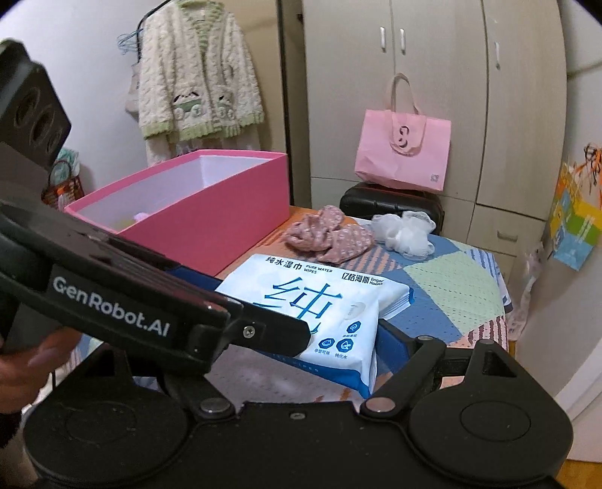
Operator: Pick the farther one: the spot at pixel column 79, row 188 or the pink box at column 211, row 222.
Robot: spot at pixel column 79, row 188
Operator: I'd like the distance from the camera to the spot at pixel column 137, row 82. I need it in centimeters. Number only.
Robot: 111.3
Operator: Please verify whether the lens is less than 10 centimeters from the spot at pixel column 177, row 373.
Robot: Yep.
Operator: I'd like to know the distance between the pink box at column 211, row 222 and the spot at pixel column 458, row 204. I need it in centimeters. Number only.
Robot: 99.8
